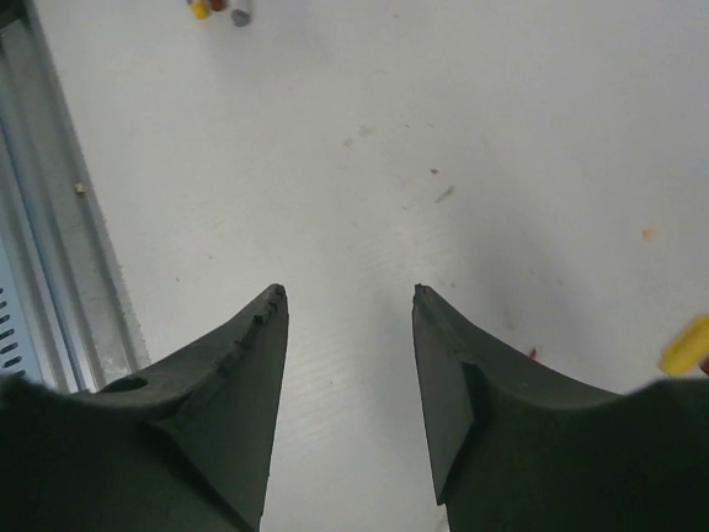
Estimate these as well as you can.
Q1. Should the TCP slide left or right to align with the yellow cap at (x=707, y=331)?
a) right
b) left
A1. a)

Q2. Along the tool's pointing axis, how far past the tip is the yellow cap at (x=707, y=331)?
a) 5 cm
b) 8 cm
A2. a)

